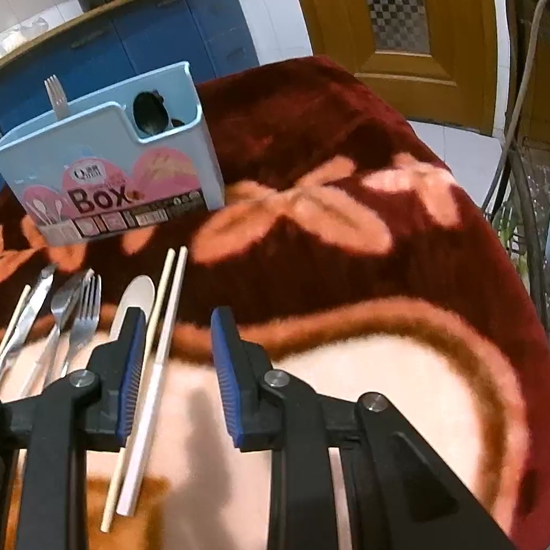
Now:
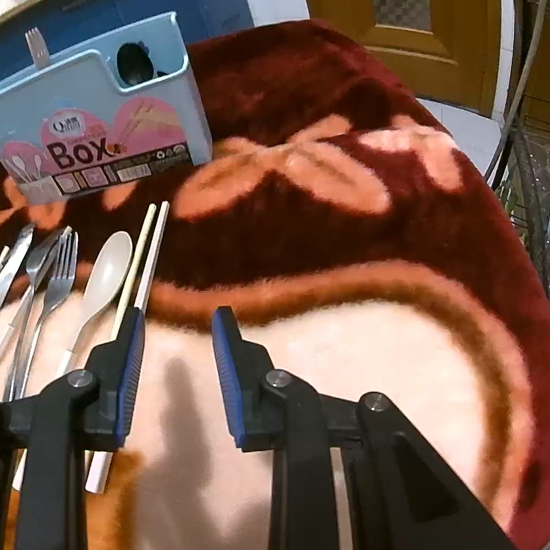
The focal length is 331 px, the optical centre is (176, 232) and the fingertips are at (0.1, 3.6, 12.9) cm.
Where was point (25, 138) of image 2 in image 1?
[46, 183]
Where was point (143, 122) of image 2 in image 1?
[160, 171]
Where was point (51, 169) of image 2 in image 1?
[71, 213]
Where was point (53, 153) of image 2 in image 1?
[74, 199]
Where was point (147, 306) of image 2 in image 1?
[171, 345]
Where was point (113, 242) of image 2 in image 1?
[135, 285]
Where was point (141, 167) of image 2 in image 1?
[159, 212]
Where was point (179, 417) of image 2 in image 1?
[202, 444]
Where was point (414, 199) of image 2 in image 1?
[414, 237]
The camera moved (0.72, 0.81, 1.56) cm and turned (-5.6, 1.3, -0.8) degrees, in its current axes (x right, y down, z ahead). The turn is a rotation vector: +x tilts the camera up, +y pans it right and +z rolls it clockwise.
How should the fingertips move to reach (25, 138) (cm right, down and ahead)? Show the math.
Match in image 1: (46, 183)
Lens distortion: too large to triangulate
Depth ≈ 24.3 cm
Right of the camera ≈ -12.3 cm
Down from the camera ≈ -7.7 cm
From the fingertips = (right, down, depth) - fingertips = (-12.3, -7.7, 24.3) - (0.1, 3.6, 12.9) = (-12.4, -11.3, 11.4) cm
Between the fingers? no
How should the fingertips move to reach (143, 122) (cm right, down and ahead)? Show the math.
Match in image 1: (160, 171)
Lens distortion: too large to triangulate
Depth ≈ 22.9 cm
Right of the camera ≈ -2.4 cm
Down from the camera ≈ -8.0 cm
From the fingertips = (right, down, depth) - fingertips = (-2.4, -8.0, 22.9) - (0.1, 3.6, 12.9) = (-2.5, -11.6, 10.0) cm
Between the fingers? no
